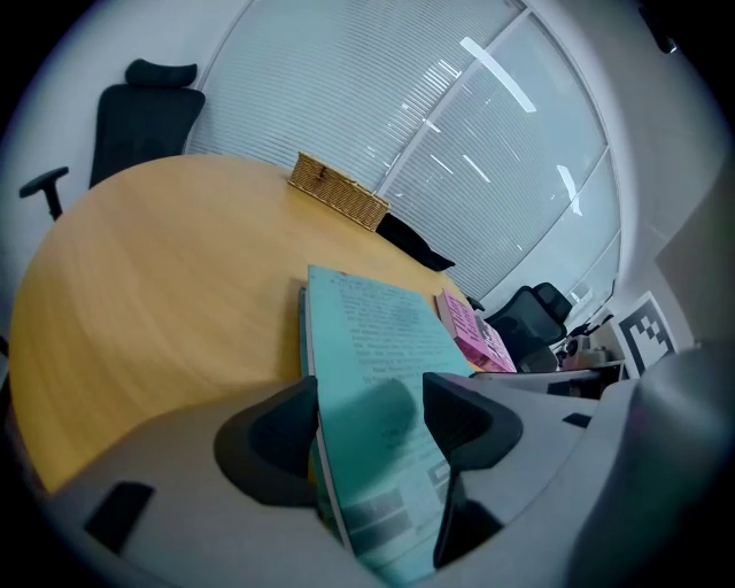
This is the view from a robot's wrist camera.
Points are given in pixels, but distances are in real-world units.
[INFO] point (490, 165) → point (304, 354) length: 42.8 inches.
[INFO] point (304, 354) depth from viewpoint: 5.1 inches.
[INFO] point (381, 132) depth from viewpoint: 22.6 inches.
[INFO] point (490, 165) depth from viewpoint: 25.5 inches.
[INFO] point (250, 236) depth (from camera): 7.7 inches.
[INFO] greater camera distance (point (277, 331), point (245, 184)): Point (245, 184).
[INFO] distance camera to point (517, 376): 3.5 inches.
